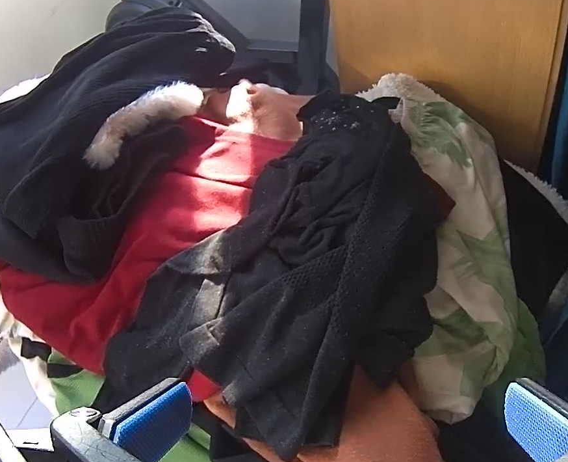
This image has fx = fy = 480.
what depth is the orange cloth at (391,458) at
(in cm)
Approximately 29.4 centimetres.

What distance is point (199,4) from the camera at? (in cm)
Maybe 114.9 centimetres.

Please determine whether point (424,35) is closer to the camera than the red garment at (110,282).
No

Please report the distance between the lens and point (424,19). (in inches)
21.6 inches.

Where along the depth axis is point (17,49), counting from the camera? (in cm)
131.3 centimetres, roughly.

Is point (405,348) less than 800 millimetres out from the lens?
Yes

